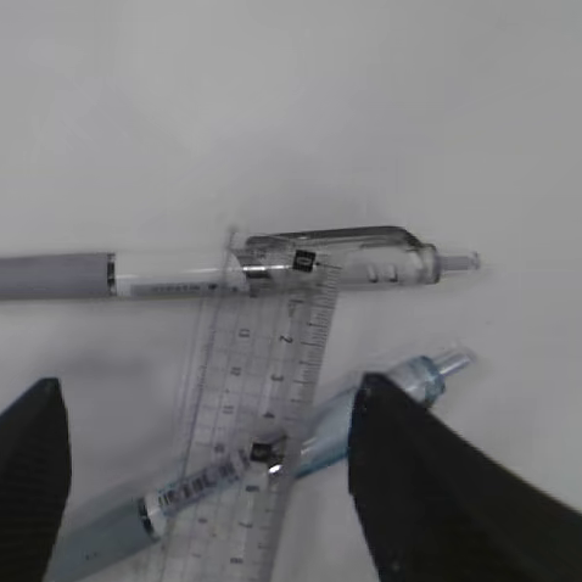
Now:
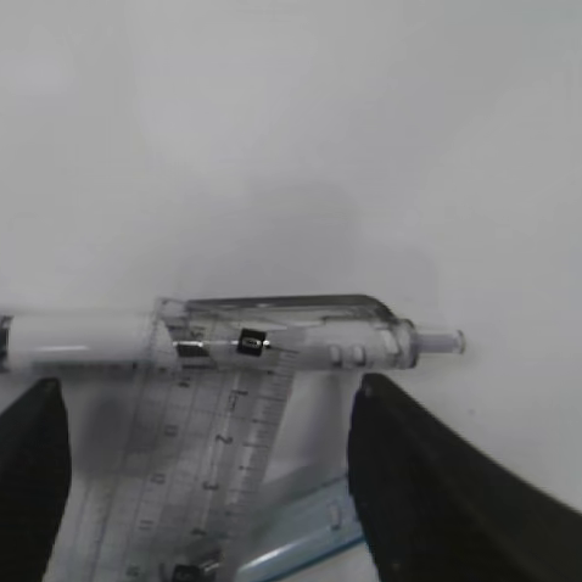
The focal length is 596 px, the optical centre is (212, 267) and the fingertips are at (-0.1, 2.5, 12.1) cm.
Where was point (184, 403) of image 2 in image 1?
[253, 312]
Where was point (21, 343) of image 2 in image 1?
[123, 273]
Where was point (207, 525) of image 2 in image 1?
[276, 409]
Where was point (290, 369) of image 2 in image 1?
[335, 282]
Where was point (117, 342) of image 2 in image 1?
[197, 269]
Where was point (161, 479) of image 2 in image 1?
[238, 371]
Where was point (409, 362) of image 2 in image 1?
[433, 278]
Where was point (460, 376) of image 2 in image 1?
[477, 290]
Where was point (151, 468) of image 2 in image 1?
[230, 363]
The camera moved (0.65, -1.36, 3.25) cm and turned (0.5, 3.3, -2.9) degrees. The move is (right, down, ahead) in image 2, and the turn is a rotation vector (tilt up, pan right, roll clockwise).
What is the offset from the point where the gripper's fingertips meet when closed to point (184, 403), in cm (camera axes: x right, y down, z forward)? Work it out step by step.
Match in image 1: (253, 312)
Lens distortion: small
With the camera's turn undone = (253, 312) rotated by (-0.5, -3.3, 2.9) degrees = (216, 318)
Disparity in y = 318 - 403 = -85 px
Pixels from centre = 318 - 267 = 51 px
Depth = (focal length * move down - pixels from centre * move ahead) / disparity = (596 * (-1.36) - 51 * 3.25) / (-85) = (-810.56 - 165.75) / (-85) = -976.31 / (-85) = 11.5 cm
Right of the camera = (x - centre x) * depth / focal length = (184 - 212) * 11.5 / 596 = -0.5 cm
Down from the camera = (y - centre y) * depth / focal length = (403 - 267) * 11.5 / 596 = 2.6 cm
Offset = (right, down, depth) - fingertips = (-0.5, 2.6, 11.5) - (-0.1, 2.5, 12.1) = (-0.4, 0.1, -0.6) cm
Is that point where the fingertips would close? yes
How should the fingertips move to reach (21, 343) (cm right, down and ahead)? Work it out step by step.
Match in image 1: (123, 273)
Lens distortion: small
With the camera's turn undone = (123, 273) rotated by (-0.5, -3.3, 2.9) degrees = (87, 273)
Disparity in y = 273 - 343 = -70 px
Pixels from centre = 273 - 267 = 6 px
Depth = (focal length * move down - pixels from centre * move ahead) / disparity = (596 * (-1.36) - 6 * 3.25) / (-70) = (-810.56 - 19.5) / (-70) = -830.06 / (-70) = 11.9 cm
Right of the camera = (x - centre x) * depth / focal length = (21 - 212) * 11.9 / 596 = -3.8 cm
Down from the camera = (y - centre y) * depth / focal length = (343 - 267) * 11.9 / 596 = 1.5 cm
Offset = (right, down, depth) - fingertips = (-3.8, 1.5, 11.9) - (-0.1, 2.5, 12.1) = (-3.7, -1.0, -0.2) cm
Is that point where the fingertips would close? maybe
